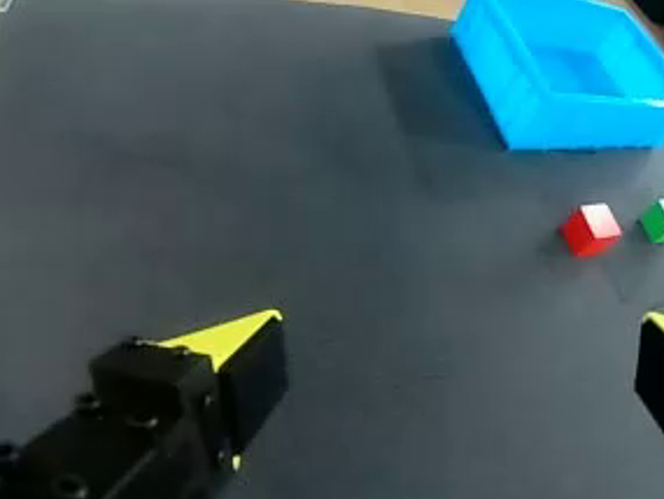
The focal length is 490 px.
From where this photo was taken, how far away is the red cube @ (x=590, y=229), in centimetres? 32.5 cm
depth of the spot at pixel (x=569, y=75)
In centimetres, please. 46.0 cm
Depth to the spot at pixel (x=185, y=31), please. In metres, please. 0.367 m
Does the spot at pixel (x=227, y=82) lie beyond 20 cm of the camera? Yes
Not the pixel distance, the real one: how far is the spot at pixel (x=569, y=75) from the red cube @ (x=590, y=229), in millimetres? 231 mm
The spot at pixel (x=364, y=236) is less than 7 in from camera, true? No
